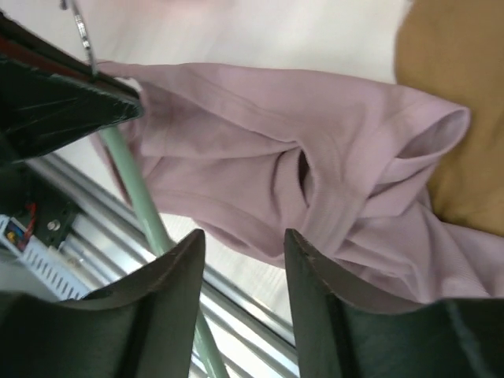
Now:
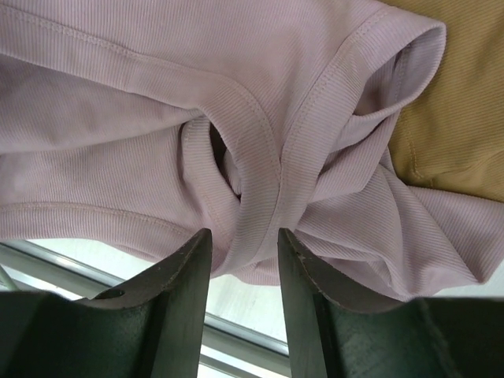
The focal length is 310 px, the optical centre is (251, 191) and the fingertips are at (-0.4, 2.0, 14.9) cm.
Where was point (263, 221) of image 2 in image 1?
[322, 227]
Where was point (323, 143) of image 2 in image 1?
[373, 173]
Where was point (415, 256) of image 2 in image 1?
[440, 272]
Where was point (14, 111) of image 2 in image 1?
[182, 133]
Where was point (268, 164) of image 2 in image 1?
[333, 184]
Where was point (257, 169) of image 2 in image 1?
[325, 187]
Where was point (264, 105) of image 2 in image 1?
[337, 145]
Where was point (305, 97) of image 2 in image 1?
[365, 143]
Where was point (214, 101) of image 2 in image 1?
[306, 138]
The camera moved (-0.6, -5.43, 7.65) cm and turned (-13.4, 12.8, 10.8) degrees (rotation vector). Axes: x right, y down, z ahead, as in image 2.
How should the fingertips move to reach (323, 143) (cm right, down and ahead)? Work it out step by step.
Match in image 1: (373, 173)
Lens distortion: small
Corrected for the turn = (373, 173) rotated by (13.4, -12.8, -10.8) degrees = (290, 85)
Parallax in y = 85 - 143 = -58 px
Pixels from centre = 85 - 191 = -106 px
Depth = (focal length · move down - pixels from centre · move ahead) / parallax = (310 · (-5.43) - (-106) · 7.65) / (-58) = (-1683.3 - (-810.9)) / (-58) = -872.4 / (-58) = 15.0 cm
Right of the camera = (x - centre x) · depth / focal length = (323 - 251) · 15.0 / 310 = 3.5 cm
Down from the camera = (y - centre y) · depth / focal length = (143 - 191) · 15.0 / 310 = -2.3 cm
From the fingertips = (right, down, depth) - fingertips = (3.5, -2.3, 15.0) - (-0.4, 2.0, 14.9) = (3.9, -4.3, 0.1) cm
Would closing now pinch that exact spot? no
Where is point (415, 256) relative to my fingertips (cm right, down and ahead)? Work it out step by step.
Match in image 1: (440, 272)
Lens distortion: small
Corrected for the turn = (440, 272) rotated by (13.4, -12.8, -10.8) degrees = (356, 167)
Parallax in y = 167 - 256 = -89 px
Pixels from centre = 167 - 191 = -24 px
Depth = (focal length · move down - pixels from centre · move ahead) / parallax = (310 · (-5.43) - (-24) · 7.65) / (-89) = (-1683.3 - (-183.6)) / (-89) = -1499.7 / (-89) = 16.9 cm
Right of the camera = (x - centre x) · depth / focal length = (415 - 251) · 16.9 / 310 = 8.9 cm
Down from the camera = (y - centre y) · depth / focal length = (256 - 191) · 16.9 / 310 = 3.5 cm
From the fingertips = (right, down, depth) - fingertips = (8.9, 3.5, 16.9) - (-0.4, 2.0, 14.9) = (9.3, 1.5, 2.0) cm
Would closing now pinch that exact spot? no
